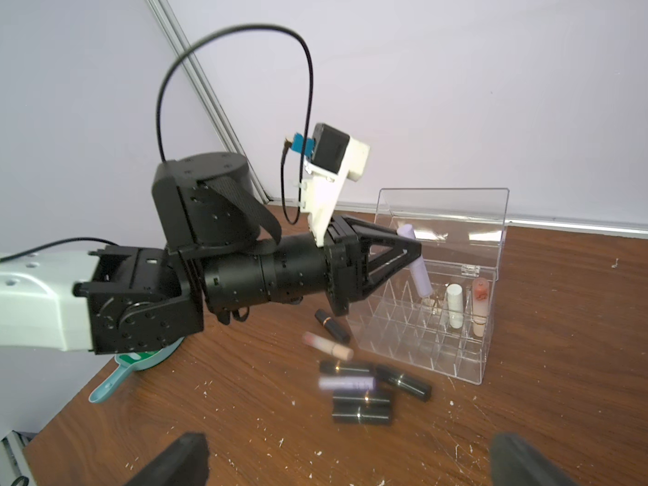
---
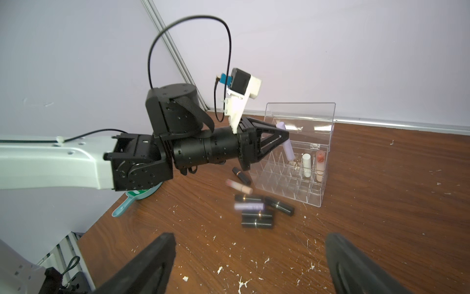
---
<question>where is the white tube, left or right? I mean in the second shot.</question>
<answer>right</answer>
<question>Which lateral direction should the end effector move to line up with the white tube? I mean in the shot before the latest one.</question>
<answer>right</answer>
